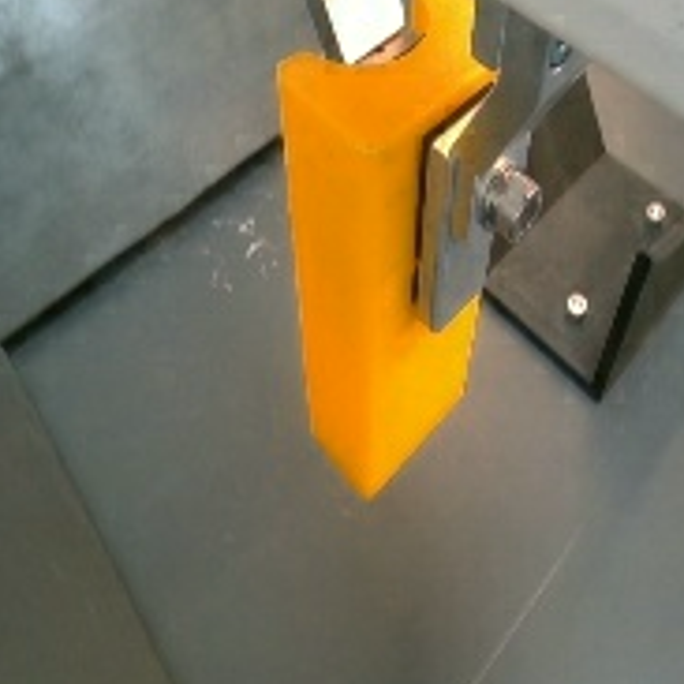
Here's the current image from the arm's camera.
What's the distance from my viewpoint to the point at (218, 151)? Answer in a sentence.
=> I'd say 0.359 metres.
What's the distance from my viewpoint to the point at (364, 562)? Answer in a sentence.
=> I'd say 0.249 metres.
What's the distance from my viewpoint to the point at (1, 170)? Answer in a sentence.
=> I'd say 0.313 metres.
